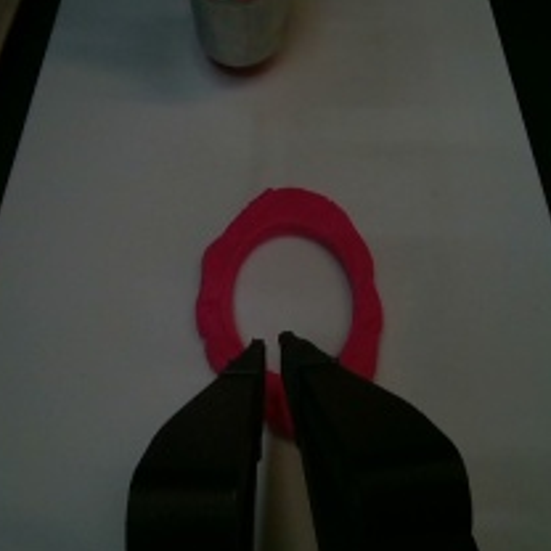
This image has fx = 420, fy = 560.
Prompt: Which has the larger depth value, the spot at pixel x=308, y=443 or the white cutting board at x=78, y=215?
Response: the white cutting board at x=78, y=215

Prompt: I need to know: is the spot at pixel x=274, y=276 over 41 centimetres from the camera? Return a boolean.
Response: false

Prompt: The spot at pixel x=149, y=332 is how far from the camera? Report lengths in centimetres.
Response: 17.1 centimetres

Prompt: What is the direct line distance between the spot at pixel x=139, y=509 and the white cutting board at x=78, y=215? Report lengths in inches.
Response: 6.0 inches

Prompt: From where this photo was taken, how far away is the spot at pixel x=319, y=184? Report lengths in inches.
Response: 7.8 inches

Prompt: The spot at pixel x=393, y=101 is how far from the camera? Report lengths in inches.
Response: 8.6 inches

